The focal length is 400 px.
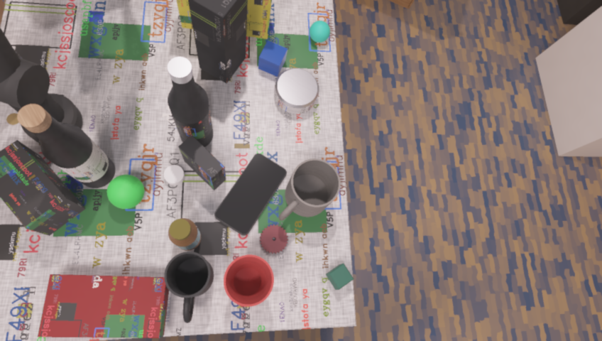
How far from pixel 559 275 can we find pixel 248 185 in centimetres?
137.6

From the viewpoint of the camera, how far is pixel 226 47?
26.09 inches

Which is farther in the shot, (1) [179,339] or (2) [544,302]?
(2) [544,302]

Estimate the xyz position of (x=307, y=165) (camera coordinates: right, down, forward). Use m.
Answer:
(0.012, -0.008, 0.685)

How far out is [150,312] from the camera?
0.60 metres

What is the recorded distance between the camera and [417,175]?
1525 millimetres

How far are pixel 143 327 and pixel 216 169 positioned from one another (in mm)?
259

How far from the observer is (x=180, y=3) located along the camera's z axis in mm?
723

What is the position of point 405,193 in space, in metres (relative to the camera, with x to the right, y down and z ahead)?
(0.395, 0.087, 1.496)

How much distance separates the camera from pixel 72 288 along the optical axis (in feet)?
1.95

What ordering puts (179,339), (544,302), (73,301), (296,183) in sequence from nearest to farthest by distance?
(73,301), (296,183), (179,339), (544,302)

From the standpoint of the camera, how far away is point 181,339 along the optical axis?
1239 millimetres

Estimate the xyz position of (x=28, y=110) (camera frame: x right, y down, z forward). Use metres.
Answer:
(-0.322, -0.071, 0.469)

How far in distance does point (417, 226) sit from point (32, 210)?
1.22 metres

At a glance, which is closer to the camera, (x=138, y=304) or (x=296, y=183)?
(x=138, y=304)

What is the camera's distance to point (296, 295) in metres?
0.68

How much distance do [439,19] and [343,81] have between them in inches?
22.29

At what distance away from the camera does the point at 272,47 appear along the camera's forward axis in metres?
0.76

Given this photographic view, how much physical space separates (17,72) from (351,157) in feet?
3.72

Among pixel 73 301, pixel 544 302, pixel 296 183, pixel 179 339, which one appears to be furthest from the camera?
pixel 544 302

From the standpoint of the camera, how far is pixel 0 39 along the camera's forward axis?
48.3 centimetres

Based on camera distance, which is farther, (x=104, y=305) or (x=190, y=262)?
(x=190, y=262)

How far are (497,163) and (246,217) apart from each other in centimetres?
126.6
